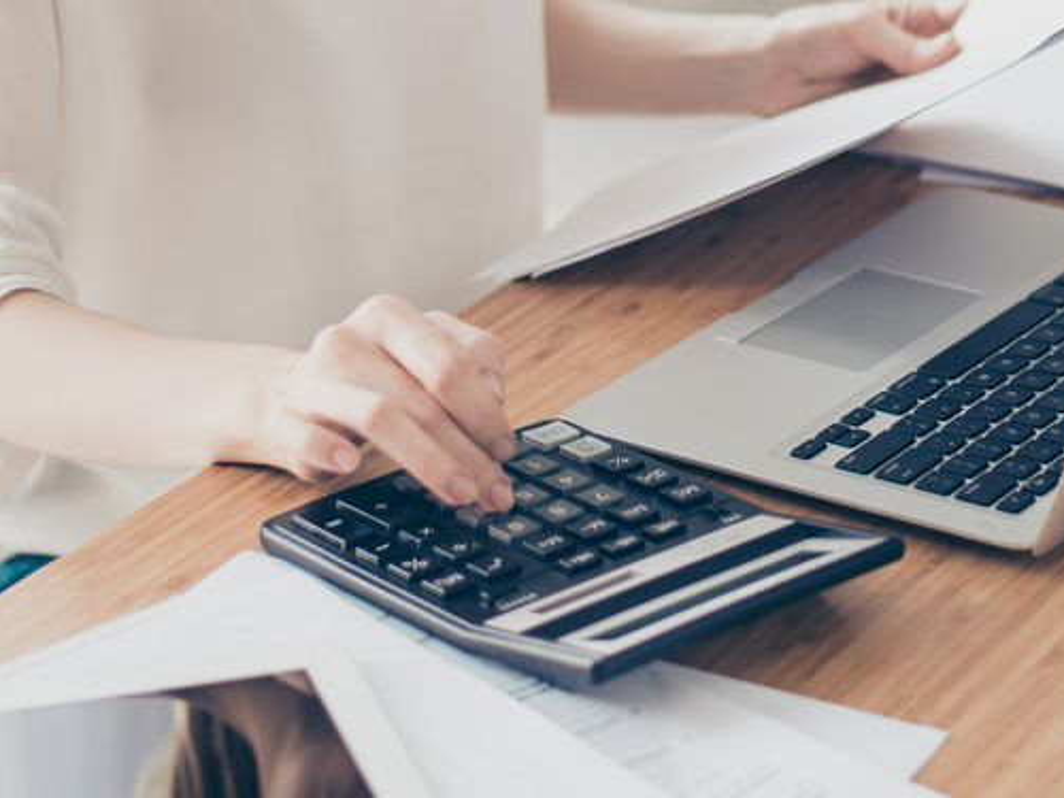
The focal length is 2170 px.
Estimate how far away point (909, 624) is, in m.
0.673
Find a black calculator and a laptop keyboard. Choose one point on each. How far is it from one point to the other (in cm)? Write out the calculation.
Black calculator: at (575, 558), depth: about 66.6 cm
Laptop keyboard: at (994, 396), depth: about 79.5 cm
Offset in the image plane: about 15.1 cm
Depth offset = 79.5 - 66.6 = 12.9 cm
Straight-line distance = sqrt(offset in the image plane^2 + depth offset^2) = sqrt(15.1^2 + 12.9^2) = 19.9 cm
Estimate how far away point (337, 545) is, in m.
0.688
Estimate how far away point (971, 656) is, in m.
0.657
